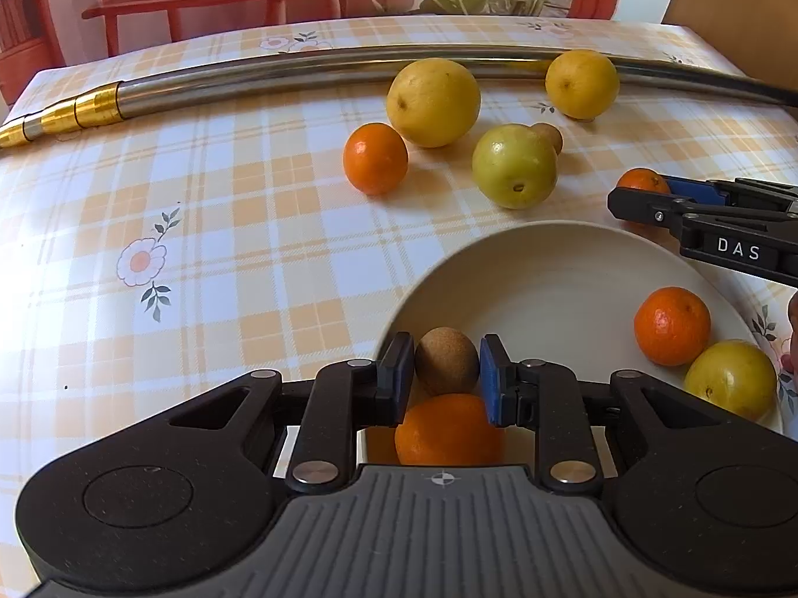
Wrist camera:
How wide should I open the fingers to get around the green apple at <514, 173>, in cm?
5 centimetres

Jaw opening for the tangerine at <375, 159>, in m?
0.04 metres

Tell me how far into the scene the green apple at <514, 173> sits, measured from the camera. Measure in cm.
23 centimetres

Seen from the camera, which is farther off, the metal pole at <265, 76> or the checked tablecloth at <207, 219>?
the metal pole

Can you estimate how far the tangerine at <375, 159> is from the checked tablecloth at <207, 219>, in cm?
10 centimetres

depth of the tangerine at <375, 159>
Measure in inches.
9 inches

